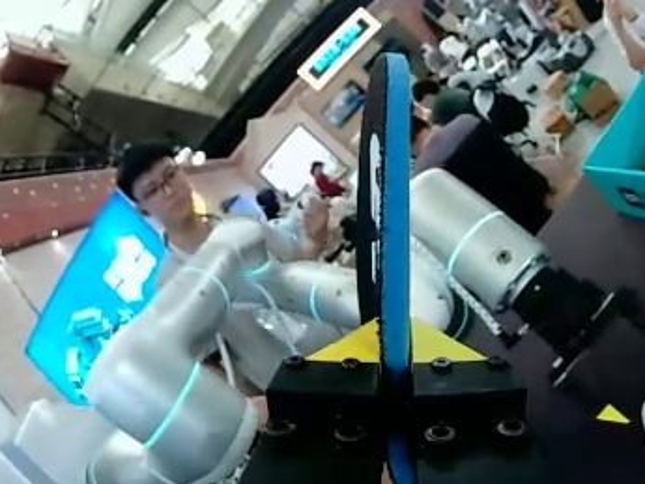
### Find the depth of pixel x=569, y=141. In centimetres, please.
254.0 centimetres.

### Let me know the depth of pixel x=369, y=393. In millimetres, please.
80 millimetres.

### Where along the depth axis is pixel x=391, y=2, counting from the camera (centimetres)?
591.7 centimetres.

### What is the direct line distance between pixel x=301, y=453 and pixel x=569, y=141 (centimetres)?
321.3 centimetres.

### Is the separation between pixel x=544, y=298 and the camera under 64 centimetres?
Yes.

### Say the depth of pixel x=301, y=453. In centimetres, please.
7.4 centimetres.

